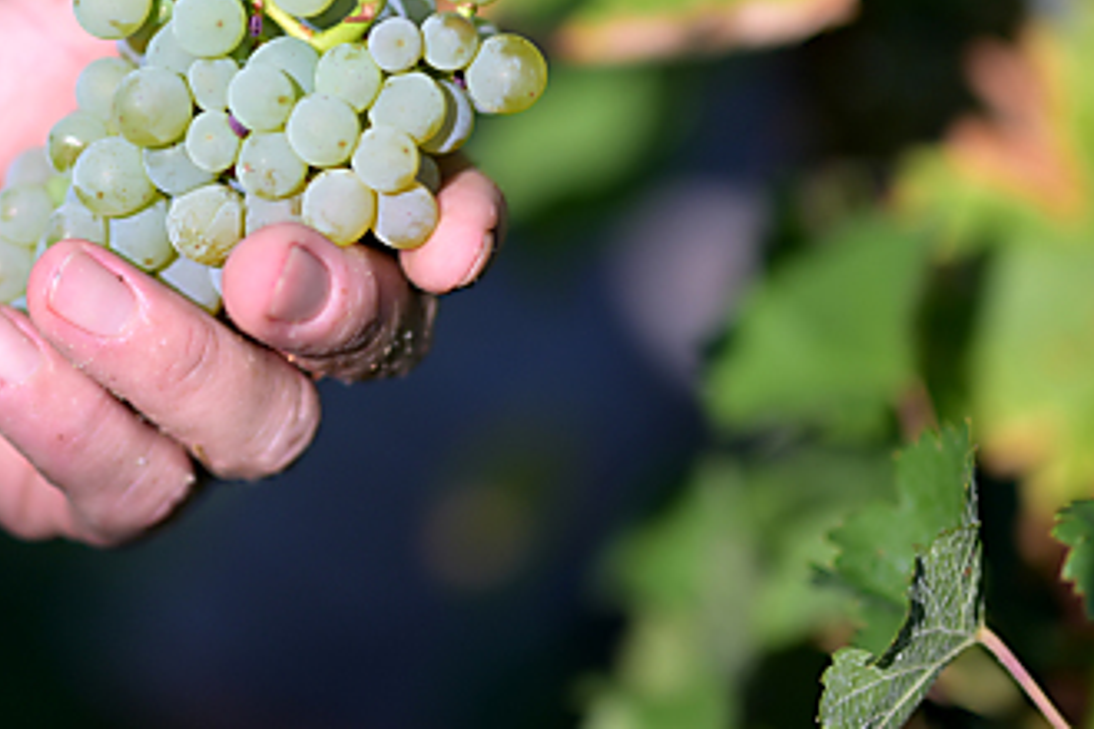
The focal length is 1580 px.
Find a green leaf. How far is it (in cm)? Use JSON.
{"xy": [903, 528], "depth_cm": 28.8}
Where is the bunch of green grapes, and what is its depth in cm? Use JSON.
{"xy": [253, 77], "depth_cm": 26.5}
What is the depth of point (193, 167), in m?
0.277
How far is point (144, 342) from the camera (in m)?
0.273
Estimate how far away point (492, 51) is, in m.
0.271
